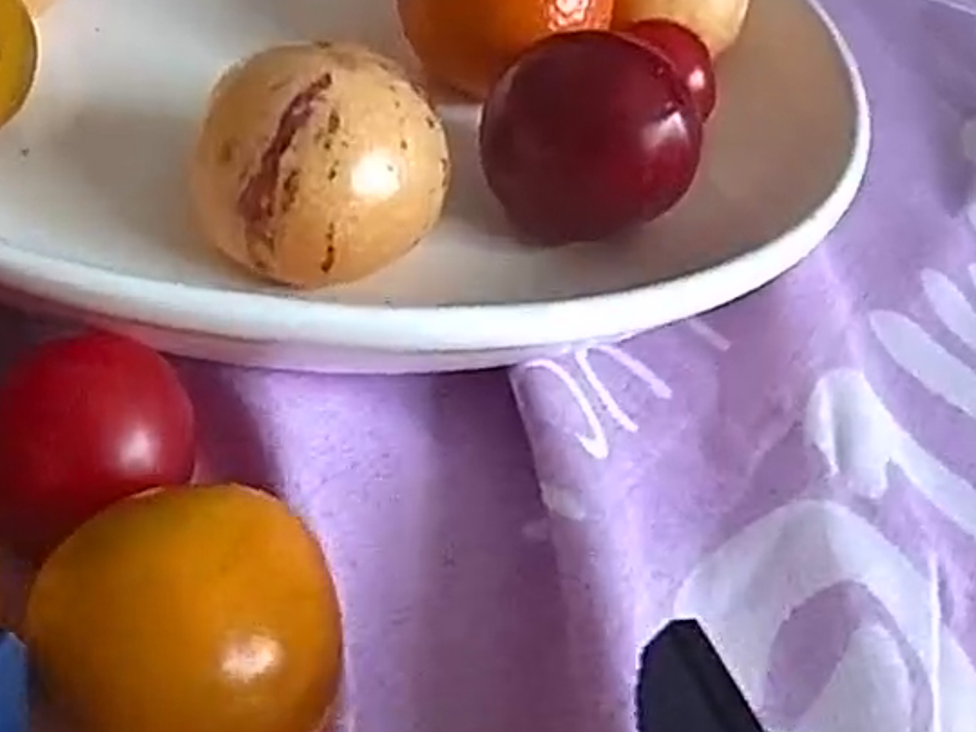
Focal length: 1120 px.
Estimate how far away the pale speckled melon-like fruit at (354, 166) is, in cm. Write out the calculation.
Real size ≈ 4.3 cm
Edges: (189, 166), (449, 166)
Size in the image = 449 - 189 = 260 px
Depth = focal length · real size / size in the image = 1120 · 4.3 / 260 = 18.5 cm
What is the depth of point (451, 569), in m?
0.166
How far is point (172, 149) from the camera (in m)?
0.218
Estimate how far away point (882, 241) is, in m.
0.245
